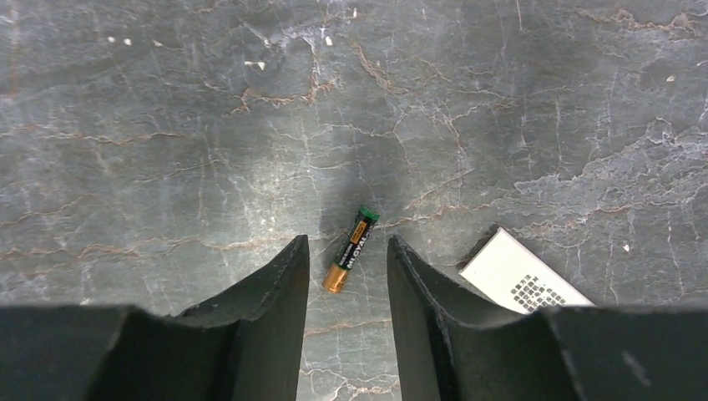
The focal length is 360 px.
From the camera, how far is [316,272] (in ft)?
0.577

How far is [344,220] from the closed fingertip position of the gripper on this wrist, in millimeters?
22

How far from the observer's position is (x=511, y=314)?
72mm

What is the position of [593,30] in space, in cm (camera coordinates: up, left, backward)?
(7.2, -10.1, -15.0)

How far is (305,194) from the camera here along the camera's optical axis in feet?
0.553

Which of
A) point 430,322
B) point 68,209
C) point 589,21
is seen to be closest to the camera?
point 430,322

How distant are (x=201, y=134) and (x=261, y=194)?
0.039 meters

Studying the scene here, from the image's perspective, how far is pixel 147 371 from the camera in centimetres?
3.6

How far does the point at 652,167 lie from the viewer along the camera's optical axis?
0.160 m

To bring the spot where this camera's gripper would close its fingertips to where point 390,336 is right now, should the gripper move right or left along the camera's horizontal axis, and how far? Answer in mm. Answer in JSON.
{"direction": "right", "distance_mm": 21}

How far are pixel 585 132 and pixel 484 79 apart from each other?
0.051 m

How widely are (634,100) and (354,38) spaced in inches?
4.88

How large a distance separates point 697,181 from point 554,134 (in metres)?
0.068

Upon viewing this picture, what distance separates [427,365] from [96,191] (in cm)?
17.6

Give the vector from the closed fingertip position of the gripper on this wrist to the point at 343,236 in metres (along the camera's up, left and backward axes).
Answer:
(0.000, 0.003, -0.022)

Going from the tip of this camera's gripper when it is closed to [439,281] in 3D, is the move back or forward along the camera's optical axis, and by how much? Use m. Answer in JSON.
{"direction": "back", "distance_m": 0.054}

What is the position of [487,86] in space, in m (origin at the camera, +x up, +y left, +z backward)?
(0.050, -0.059, -0.156)

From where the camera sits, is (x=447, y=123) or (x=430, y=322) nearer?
(x=430, y=322)

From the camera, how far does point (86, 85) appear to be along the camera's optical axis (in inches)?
6.43

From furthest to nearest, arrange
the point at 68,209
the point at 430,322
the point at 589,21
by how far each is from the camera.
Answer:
the point at 68,209 → the point at 589,21 → the point at 430,322

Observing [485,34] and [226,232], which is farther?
[226,232]

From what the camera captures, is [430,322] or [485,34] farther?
[485,34]

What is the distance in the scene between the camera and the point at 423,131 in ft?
0.528

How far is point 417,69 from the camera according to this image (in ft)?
0.512

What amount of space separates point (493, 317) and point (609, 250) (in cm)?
13.7

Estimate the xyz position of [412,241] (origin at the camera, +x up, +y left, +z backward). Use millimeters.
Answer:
(-19, -28, -171)

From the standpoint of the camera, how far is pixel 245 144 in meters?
0.165
